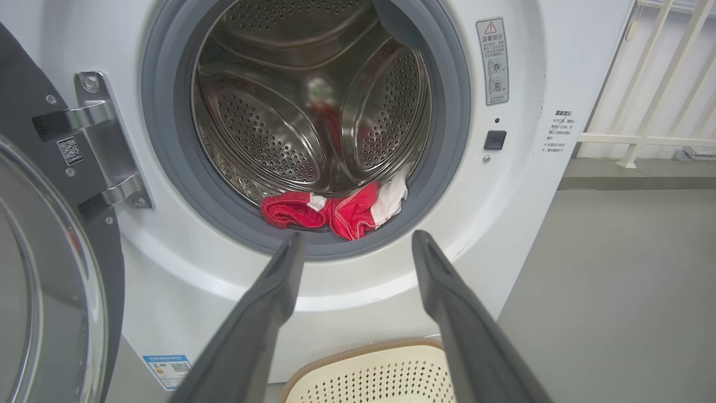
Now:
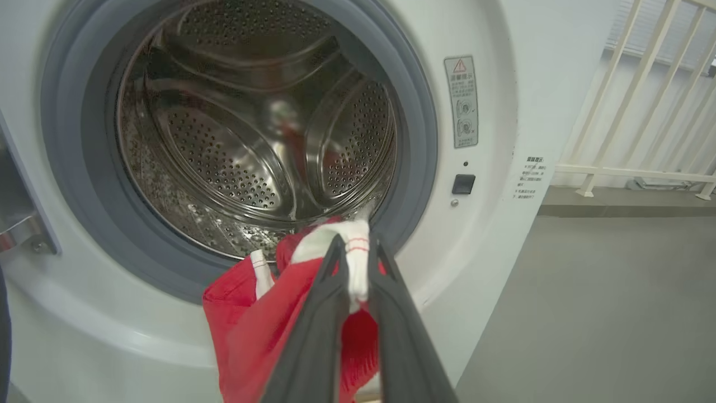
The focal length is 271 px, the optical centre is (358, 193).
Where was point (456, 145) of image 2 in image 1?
[488, 103]
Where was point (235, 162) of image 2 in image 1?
[277, 139]
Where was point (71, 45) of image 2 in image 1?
[167, 31]
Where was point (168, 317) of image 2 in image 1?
[239, 264]
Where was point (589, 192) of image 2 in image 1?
[632, 164]
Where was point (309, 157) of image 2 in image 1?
[344, 131]
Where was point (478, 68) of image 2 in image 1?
[508, 28]
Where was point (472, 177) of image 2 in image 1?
[503, 132]
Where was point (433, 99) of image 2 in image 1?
[466, 60]
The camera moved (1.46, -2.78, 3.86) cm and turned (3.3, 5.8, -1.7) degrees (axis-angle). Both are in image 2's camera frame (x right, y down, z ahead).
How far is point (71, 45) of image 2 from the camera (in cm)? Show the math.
In image 1: (167, 31)
Lens distortion: too large to triangulate
Estimated depth ≈ 16.2 cm
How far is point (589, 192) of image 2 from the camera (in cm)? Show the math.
In image 1: (632, 164)
Lens distortion: too large to triangulate
Estimated depth ≈ 138.4 cm
